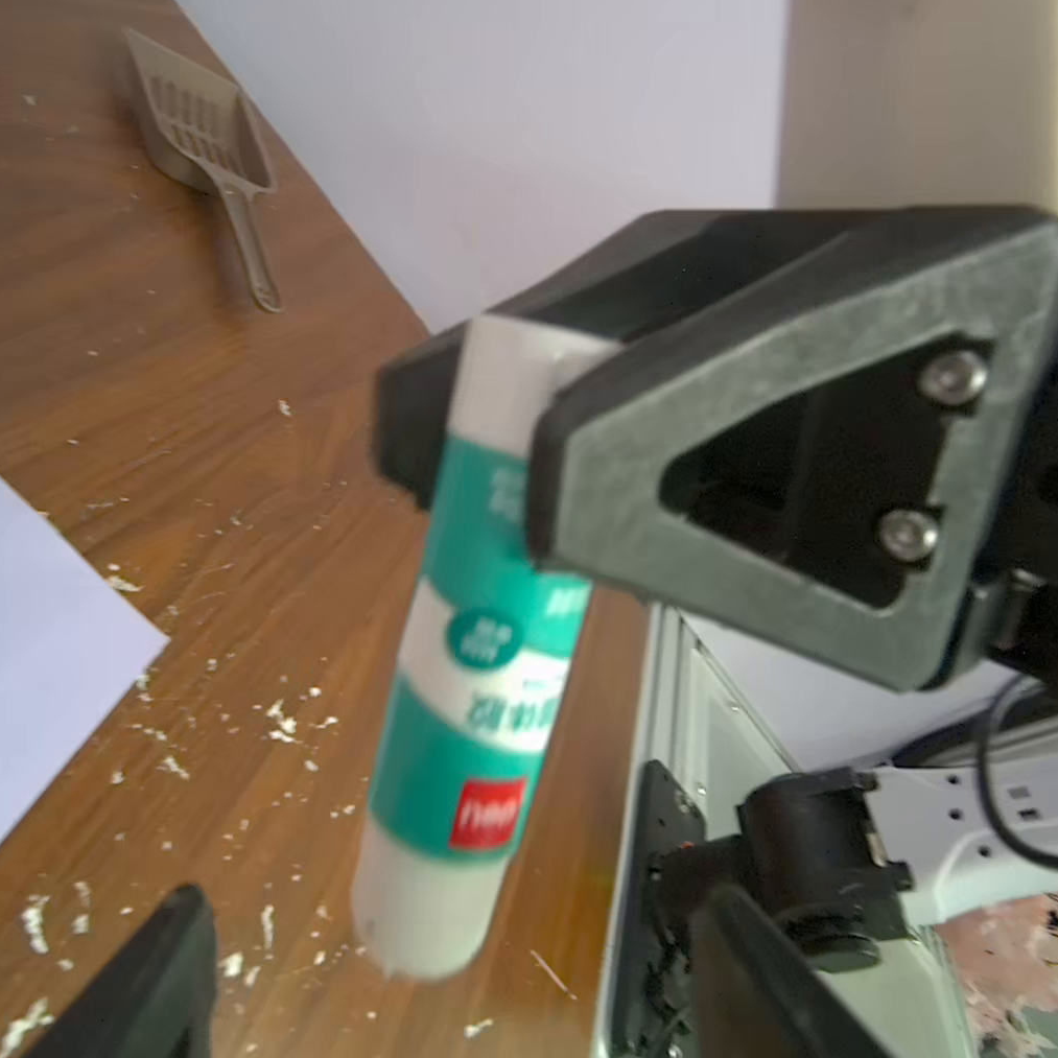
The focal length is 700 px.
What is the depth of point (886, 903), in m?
0.350
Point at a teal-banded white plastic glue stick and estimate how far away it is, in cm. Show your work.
Pixel: (478, 790)
Endpoints: (403, 635), (568, 669)
Size in pixels = sqrt((568 - 403)^2 + (669 - 635)^2) = 168 px
Actual size ≈ 2.2 cm
Distance = focal length * actual size / size in pixels = 700 * 2.2 / 168 = 9.2 cm
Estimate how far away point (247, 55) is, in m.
0.569
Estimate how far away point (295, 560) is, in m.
0.368
